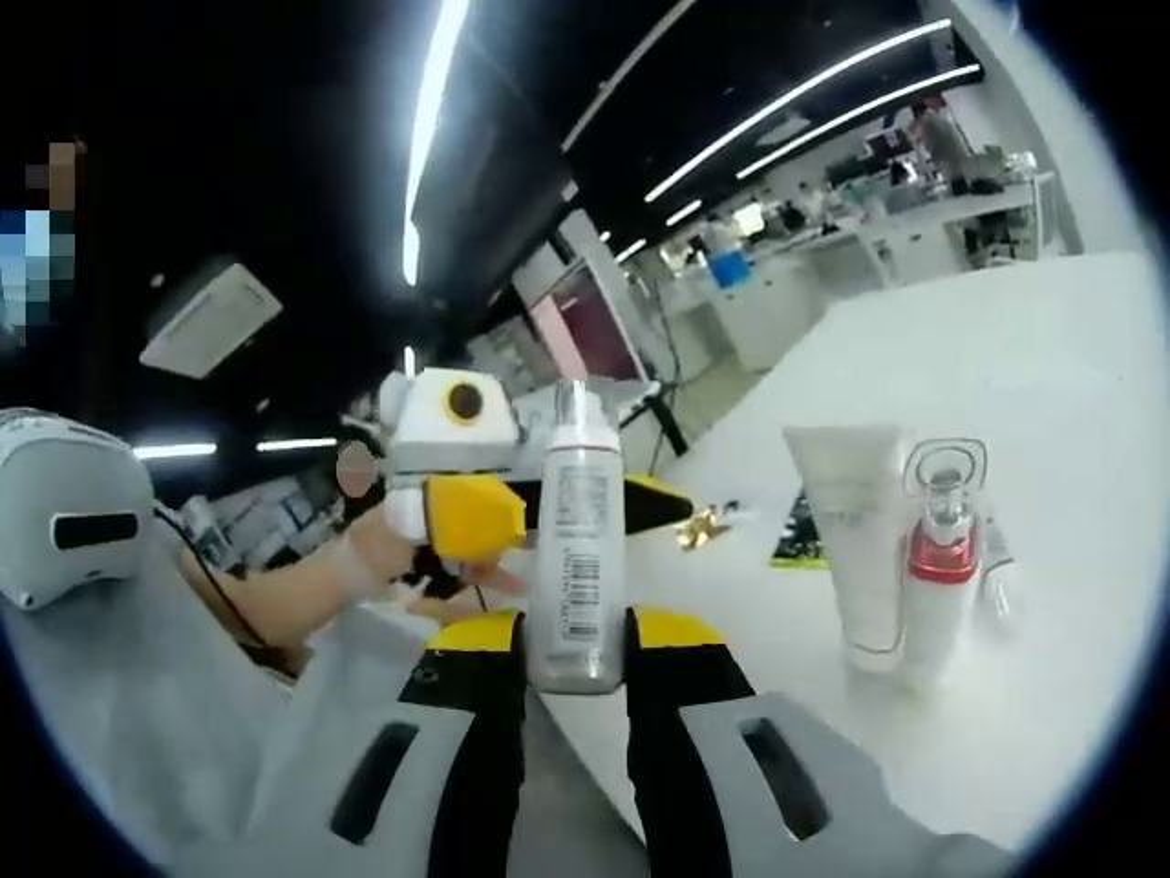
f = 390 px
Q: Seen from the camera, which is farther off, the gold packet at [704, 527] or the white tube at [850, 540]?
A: The gold packet is more distant.
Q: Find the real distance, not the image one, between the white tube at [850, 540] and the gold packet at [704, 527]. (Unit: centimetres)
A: The distance is about 30.3 cm.
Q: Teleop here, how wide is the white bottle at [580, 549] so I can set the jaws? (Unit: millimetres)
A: roughly 27 mm
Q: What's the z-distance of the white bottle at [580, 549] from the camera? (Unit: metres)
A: Maybe 0.111 m.
